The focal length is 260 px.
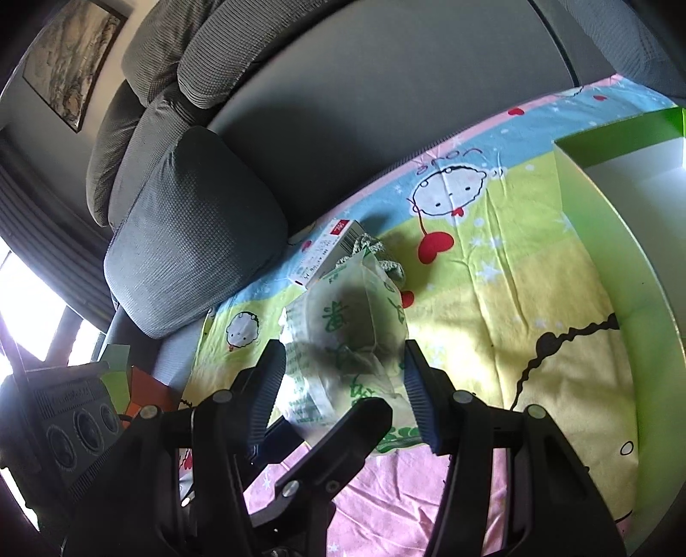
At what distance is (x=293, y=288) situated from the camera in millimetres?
384

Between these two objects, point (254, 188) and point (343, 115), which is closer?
point (343, 115)

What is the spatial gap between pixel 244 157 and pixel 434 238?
0.45 m

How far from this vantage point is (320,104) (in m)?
0.40

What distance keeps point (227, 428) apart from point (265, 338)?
316 millimetres

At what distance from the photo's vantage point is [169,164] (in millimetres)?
370

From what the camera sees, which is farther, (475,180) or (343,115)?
(343,115)

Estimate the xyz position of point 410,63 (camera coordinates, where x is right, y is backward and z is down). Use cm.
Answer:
(11.1, -32.5, -36.9)

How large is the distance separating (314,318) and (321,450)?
55 mm

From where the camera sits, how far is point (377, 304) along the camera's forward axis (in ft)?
0.36

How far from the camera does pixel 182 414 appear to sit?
6.6 cm

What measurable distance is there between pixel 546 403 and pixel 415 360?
3.89 inches

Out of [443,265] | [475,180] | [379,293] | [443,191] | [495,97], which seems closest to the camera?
[379,293]

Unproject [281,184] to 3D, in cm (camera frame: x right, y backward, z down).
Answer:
(-13.5, -51.6, -20.1)

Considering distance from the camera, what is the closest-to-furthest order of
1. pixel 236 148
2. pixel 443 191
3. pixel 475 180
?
pixel 475 180 → pixel 443 191 → pixel 236 148

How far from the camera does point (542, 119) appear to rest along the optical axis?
0.22 meters

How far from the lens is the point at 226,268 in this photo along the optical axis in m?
0.44

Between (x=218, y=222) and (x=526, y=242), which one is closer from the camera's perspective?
(x=526, y=242)

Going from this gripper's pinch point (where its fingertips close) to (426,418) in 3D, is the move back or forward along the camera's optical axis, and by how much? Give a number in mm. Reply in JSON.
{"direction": "back", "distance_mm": 54}

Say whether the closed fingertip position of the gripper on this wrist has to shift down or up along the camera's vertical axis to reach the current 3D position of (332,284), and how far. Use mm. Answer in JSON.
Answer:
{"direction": "up", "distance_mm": 35}

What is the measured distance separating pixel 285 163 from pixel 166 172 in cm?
24.1

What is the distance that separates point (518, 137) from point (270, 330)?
16.98 inches

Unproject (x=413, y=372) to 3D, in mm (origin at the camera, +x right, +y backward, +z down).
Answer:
(26, -94, 35)

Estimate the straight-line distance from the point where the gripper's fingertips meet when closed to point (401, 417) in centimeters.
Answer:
4.3

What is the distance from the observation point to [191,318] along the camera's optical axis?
54.2cm

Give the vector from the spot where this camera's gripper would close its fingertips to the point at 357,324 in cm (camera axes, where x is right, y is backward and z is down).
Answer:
(0.4, 2.4, -1.9)

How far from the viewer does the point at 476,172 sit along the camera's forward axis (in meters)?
0.26
